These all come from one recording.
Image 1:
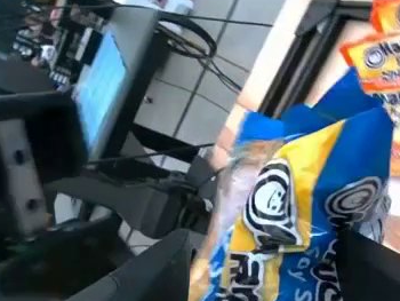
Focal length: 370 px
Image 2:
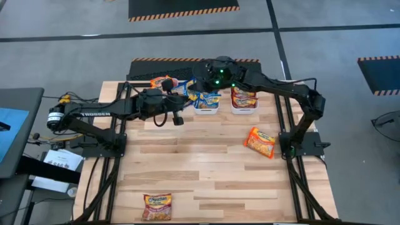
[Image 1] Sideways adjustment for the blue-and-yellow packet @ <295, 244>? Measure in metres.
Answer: right by 0.006
